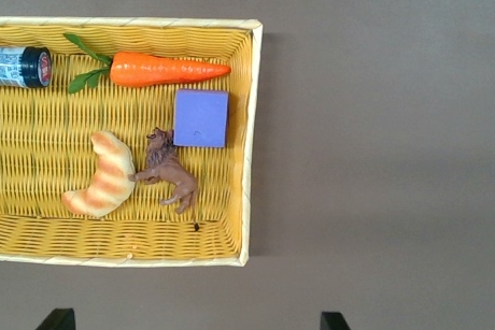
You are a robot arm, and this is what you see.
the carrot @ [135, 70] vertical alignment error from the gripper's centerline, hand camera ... up: 5.4 in
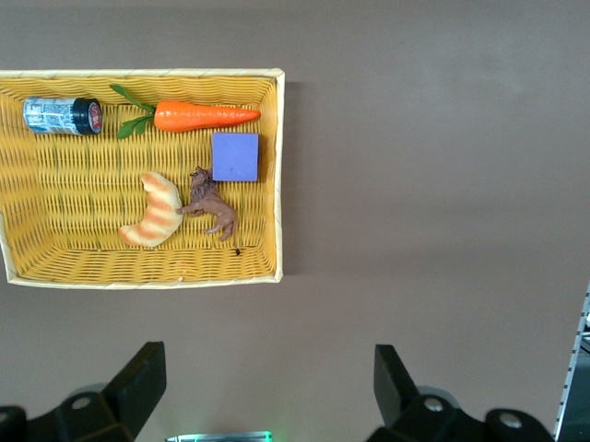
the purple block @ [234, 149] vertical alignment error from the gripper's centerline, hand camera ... up: 4.7 in
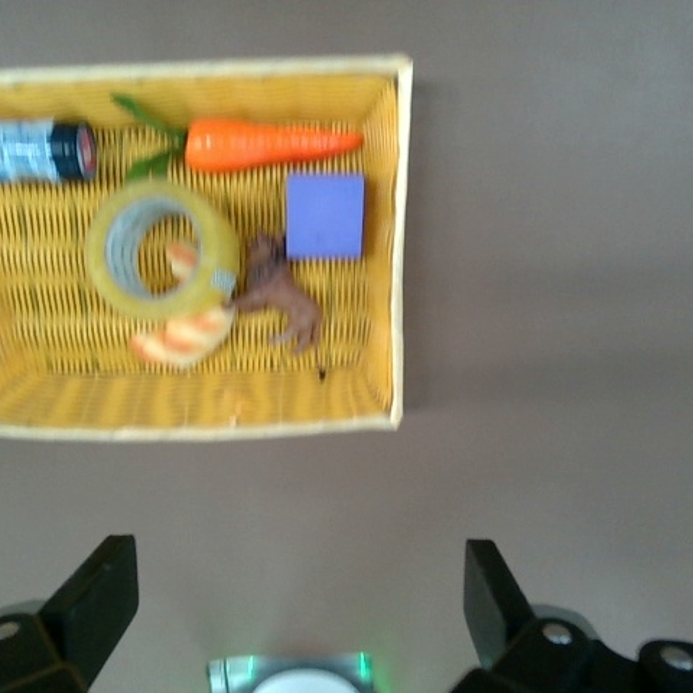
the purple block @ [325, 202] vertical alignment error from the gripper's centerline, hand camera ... up: 5.5 in
